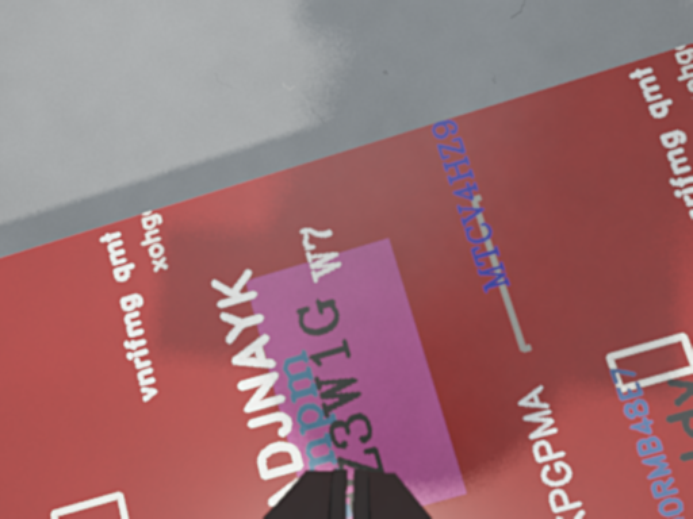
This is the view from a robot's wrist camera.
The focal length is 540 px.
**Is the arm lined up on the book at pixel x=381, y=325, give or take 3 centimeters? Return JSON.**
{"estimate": true}

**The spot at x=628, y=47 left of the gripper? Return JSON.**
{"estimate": false}

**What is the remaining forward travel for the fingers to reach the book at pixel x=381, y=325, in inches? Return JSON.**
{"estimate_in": 1.3}

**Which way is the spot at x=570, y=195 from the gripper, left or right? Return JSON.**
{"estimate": "right"}

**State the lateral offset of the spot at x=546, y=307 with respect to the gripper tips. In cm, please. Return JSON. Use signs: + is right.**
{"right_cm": 3.7}

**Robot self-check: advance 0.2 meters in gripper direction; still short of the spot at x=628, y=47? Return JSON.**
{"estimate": false}

